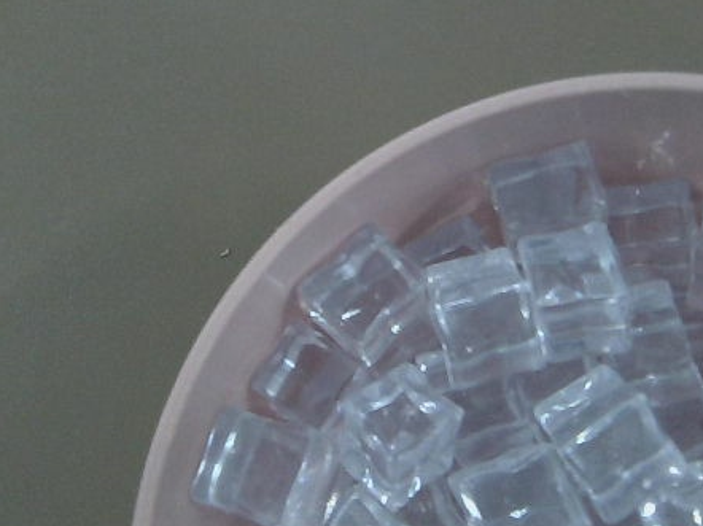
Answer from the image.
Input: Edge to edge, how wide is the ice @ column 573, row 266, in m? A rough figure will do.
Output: 0.02
